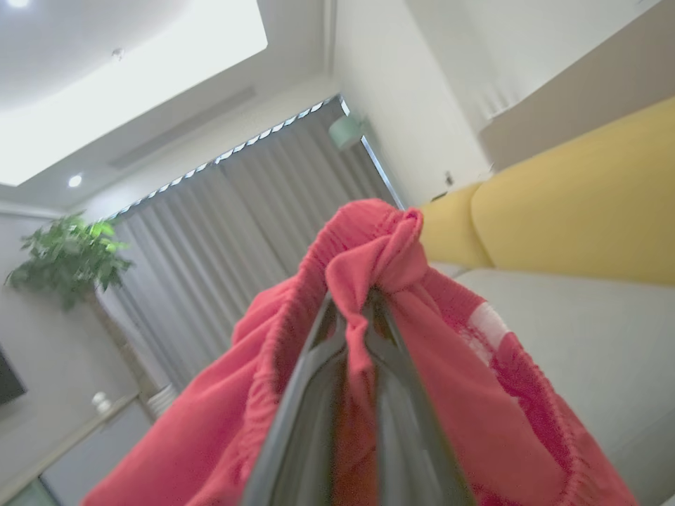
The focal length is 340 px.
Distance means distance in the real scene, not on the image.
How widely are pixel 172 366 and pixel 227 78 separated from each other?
2.792m

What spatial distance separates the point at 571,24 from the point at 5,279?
3574mm

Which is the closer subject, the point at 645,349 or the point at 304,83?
the point at 645,349

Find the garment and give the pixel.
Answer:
(479, 380)

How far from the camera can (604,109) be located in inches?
40.09

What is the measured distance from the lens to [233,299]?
11.688 feet

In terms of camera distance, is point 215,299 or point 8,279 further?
point 215,299

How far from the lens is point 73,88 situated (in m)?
2.231

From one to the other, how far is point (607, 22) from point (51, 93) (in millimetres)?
2901

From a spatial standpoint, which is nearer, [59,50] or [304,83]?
[59,50]

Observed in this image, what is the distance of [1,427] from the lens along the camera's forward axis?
185.0 cm

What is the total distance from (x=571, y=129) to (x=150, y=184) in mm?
3572

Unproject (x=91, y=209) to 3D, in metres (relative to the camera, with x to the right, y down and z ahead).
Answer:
(-2.439, -0.436, 3.481)

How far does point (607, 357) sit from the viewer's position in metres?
0.559

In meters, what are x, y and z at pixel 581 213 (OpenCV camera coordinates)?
(0.645, -0.104, 0.878)

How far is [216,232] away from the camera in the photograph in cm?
357.0

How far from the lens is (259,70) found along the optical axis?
3.067m

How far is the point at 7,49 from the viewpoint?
1783 mm
